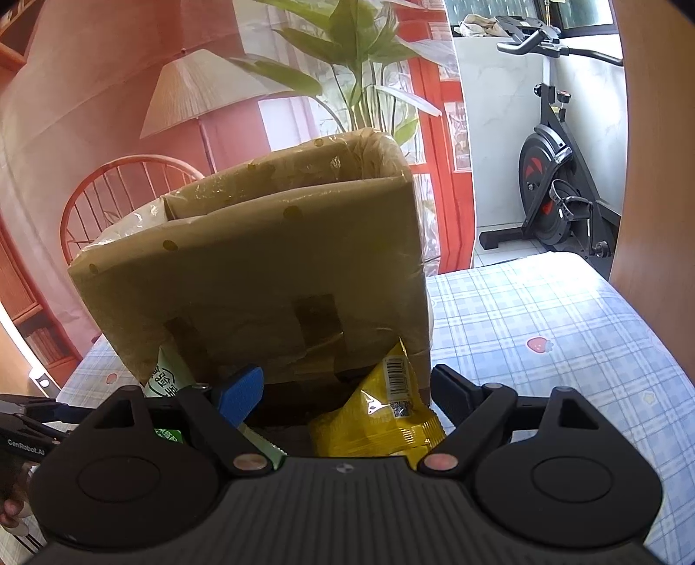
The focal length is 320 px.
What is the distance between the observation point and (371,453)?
7.14 inches

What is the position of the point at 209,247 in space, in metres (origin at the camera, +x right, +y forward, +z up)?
(-0.083, 0.188, 0.026)

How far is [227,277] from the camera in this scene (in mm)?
202

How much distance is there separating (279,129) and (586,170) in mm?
958

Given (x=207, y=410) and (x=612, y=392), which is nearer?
(x=207, y=410)

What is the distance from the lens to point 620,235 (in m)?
0.350

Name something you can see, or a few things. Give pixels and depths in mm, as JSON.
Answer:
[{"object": "yellow snack bag", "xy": [382, 413], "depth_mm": 198}, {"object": "tall plant", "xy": [356, 78], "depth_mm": 478}, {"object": "lamp", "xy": [196, 91], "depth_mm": 435}, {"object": "exercise bike", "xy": [560, 183], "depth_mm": 737}, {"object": "green bag", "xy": [167, 383], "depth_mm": 187}]

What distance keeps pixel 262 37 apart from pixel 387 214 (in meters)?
0.473

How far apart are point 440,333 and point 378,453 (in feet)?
0.692

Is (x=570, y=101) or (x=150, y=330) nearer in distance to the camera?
(x=150, y=330)

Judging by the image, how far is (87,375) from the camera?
0.438 meters

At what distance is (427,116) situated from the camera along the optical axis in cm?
53.6

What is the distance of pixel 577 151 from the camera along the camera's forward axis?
813 millimetres

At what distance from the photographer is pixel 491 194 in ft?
4.753

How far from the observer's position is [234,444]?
6.1 cm

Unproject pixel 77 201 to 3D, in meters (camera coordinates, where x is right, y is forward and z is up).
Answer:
(-0.527, 0.463, 0.174)

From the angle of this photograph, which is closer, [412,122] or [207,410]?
[207,410]

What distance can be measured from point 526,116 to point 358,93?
1197mm
